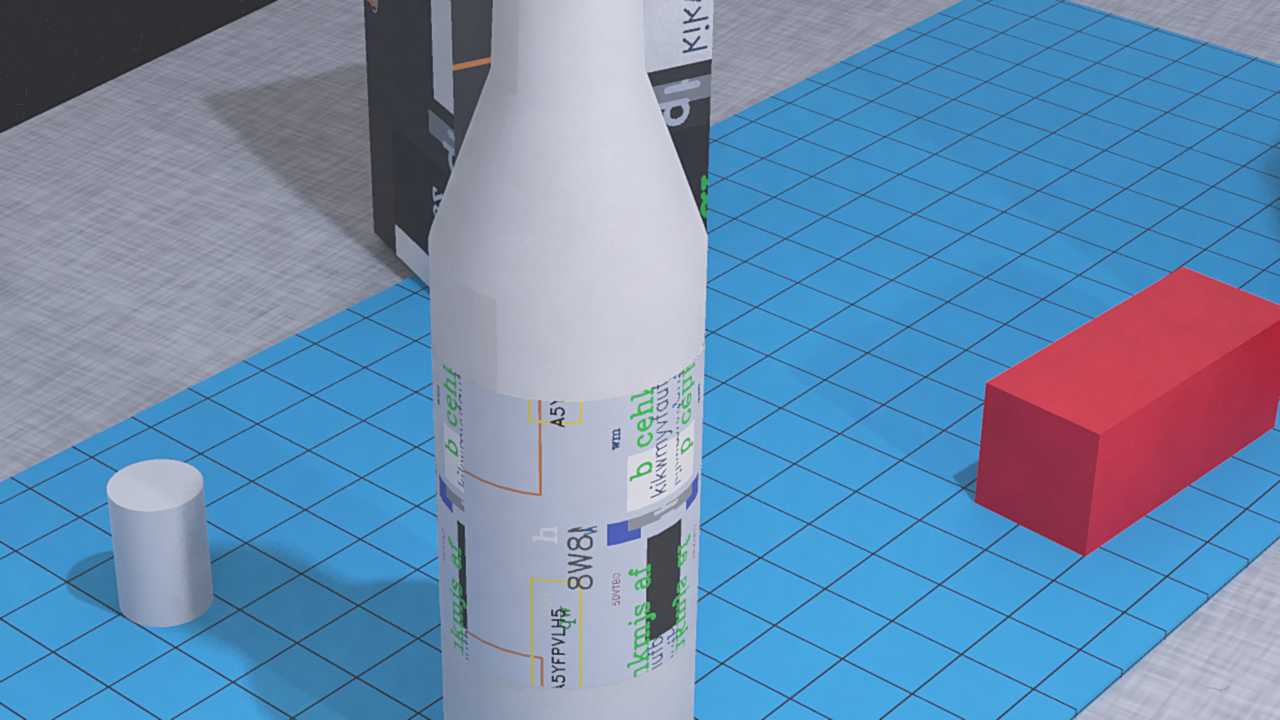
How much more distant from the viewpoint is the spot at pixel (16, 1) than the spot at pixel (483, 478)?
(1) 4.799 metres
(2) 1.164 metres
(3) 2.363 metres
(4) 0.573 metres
4
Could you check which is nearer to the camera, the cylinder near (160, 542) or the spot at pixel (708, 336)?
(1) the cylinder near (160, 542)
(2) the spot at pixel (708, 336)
1
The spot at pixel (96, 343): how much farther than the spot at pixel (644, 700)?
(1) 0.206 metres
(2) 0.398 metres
1
